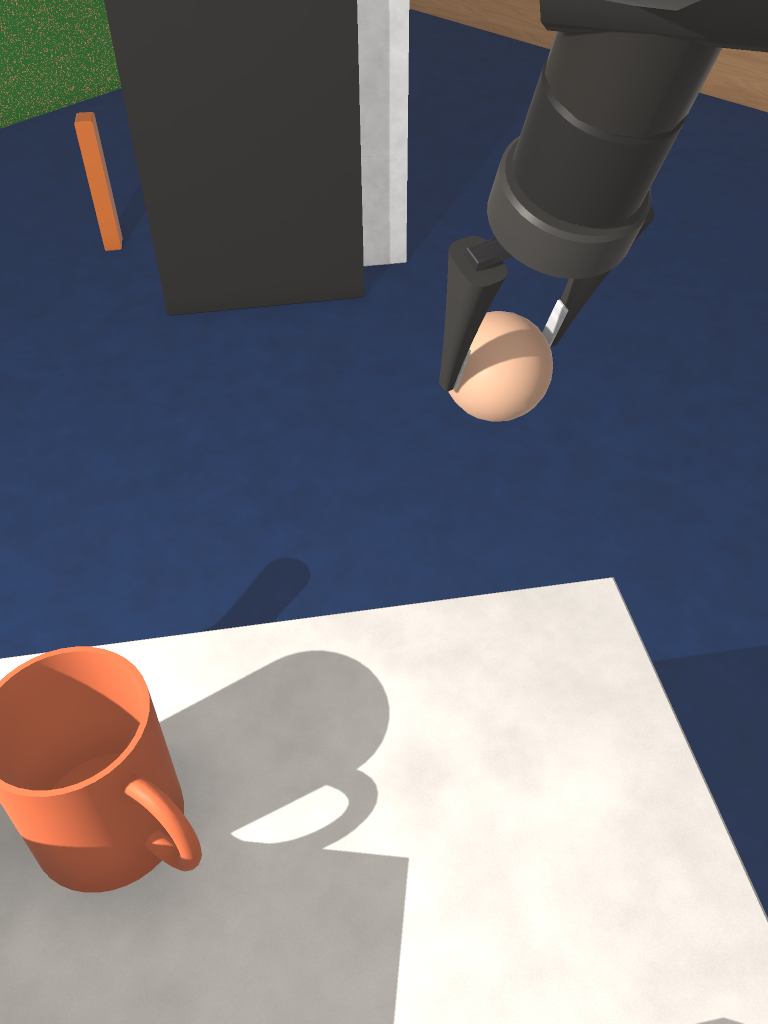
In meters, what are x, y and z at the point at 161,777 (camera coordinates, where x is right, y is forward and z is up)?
(-0.110, 0.453, -0.131)

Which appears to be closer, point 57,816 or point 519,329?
point 57,816

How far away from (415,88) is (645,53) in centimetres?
318.8

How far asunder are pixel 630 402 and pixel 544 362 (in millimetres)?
1500

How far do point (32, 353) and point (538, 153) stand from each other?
76.35 inches

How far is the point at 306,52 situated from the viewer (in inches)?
72.70

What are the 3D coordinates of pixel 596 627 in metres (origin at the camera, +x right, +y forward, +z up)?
(0.136, 0.588, -0.074)

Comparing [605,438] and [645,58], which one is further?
[605,438]

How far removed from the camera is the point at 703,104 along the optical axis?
3113 millimetres

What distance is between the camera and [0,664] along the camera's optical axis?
0.571m

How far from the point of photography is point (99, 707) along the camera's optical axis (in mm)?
488

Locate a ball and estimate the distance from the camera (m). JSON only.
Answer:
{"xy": [505, 369], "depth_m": 0.528}

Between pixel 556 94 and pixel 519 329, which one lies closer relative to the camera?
pixel 556 94

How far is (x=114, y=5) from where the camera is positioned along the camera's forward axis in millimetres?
1733

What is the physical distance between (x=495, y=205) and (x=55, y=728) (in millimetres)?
348

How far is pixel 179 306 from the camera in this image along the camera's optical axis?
7.217ft

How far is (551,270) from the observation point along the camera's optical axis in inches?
16.91

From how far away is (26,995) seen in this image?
1.428ft
